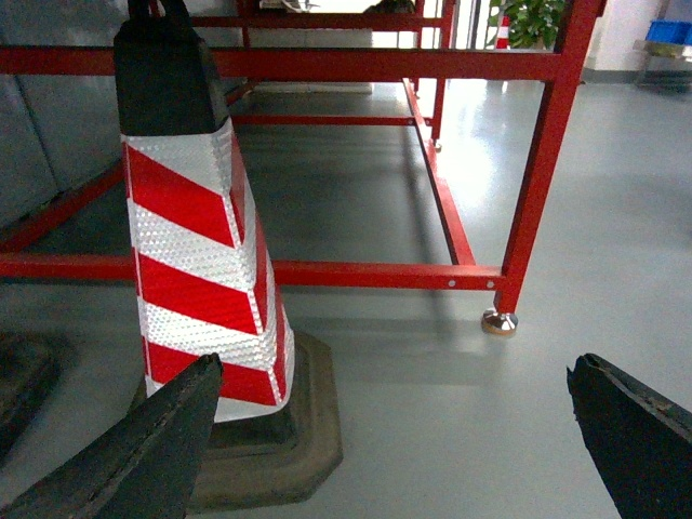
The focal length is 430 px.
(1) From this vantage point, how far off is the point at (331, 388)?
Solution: 0.804 meters
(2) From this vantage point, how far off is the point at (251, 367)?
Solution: 0.618 meters
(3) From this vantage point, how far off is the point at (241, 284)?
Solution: 0.563 meters
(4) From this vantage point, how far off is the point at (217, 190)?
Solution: 0.509 meters
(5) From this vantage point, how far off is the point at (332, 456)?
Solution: 0.687 meters
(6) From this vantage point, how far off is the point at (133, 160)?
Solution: 0.482 meters
